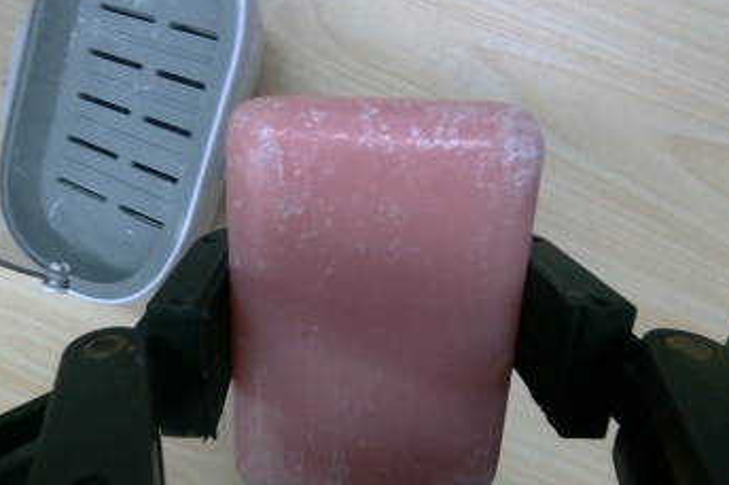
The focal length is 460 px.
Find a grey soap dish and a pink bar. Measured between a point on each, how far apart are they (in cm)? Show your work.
Grey soap dish: pixel (128, 70), depth ≈ 16.6 cm
Pink bar: pixel (384, 187), depth ≈ 7.2 cm
Difference across the image ≈ 9.5 cm
Depth difference = 16.6 − 7.2 = 9.4 cm
Distance = √(difference across the image² + depth difference²) = √(9.5² + 9.4²) = 13.4 cm
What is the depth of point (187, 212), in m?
0.141
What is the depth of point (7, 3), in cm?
15.6
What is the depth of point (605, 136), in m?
0.183
